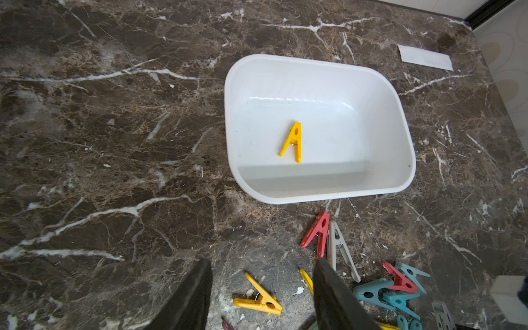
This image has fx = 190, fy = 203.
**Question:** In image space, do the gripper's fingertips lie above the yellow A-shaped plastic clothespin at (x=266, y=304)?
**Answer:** yes

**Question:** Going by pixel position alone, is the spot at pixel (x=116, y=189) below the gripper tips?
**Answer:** no

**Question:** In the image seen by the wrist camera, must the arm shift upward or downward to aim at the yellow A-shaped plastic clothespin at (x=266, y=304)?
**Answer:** down

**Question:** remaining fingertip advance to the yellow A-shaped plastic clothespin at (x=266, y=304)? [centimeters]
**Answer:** 6

